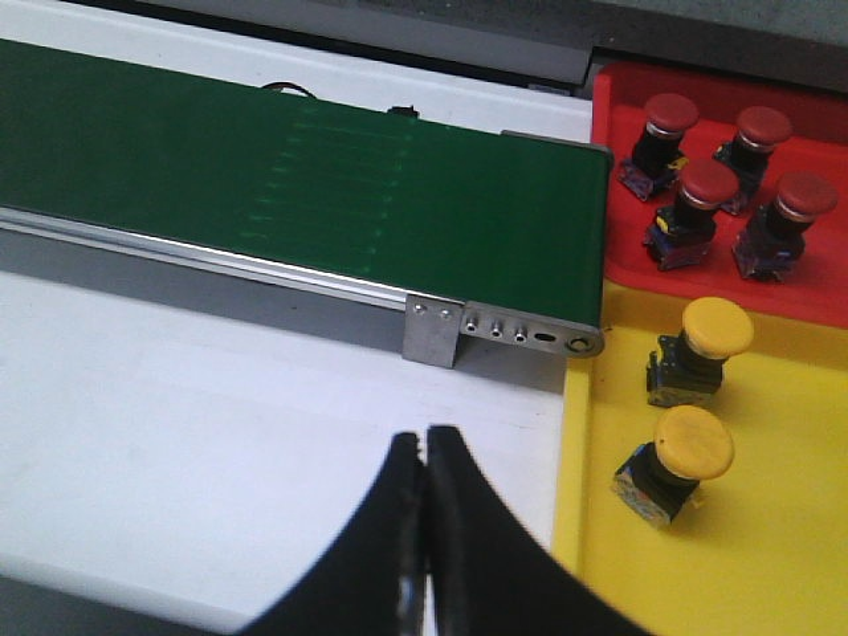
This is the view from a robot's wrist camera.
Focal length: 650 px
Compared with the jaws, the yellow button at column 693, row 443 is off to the right.
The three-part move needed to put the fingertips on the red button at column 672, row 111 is 17 cm right, 3 cm up and 39 cm forward.
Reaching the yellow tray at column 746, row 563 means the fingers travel 17 cm right, 19 cm down and 19 cm forward.
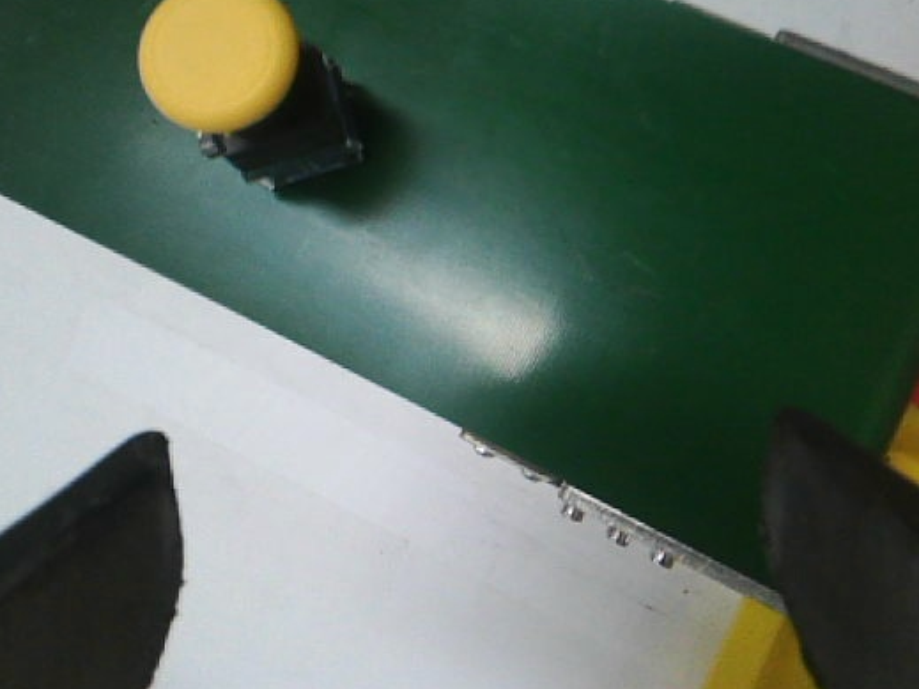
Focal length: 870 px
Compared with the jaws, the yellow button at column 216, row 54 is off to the left.
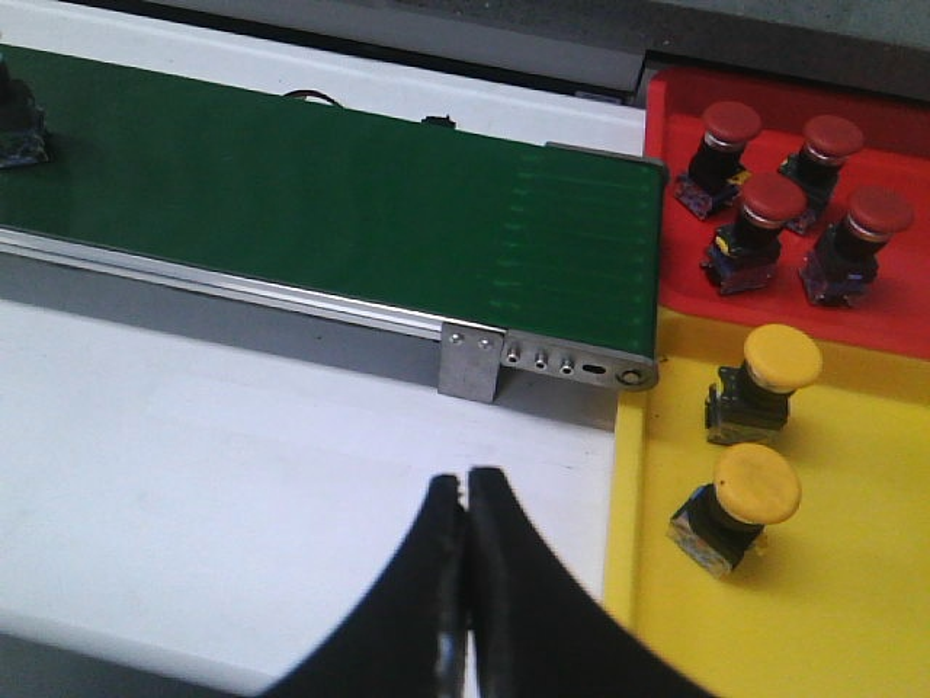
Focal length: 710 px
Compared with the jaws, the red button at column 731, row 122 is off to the right.
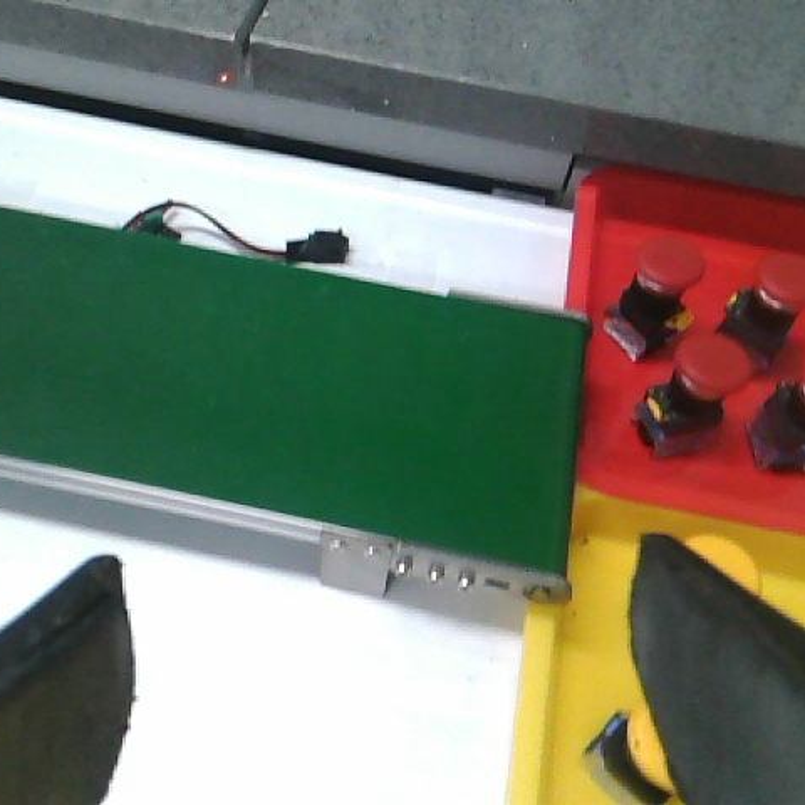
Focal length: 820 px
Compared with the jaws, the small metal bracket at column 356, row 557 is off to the left.
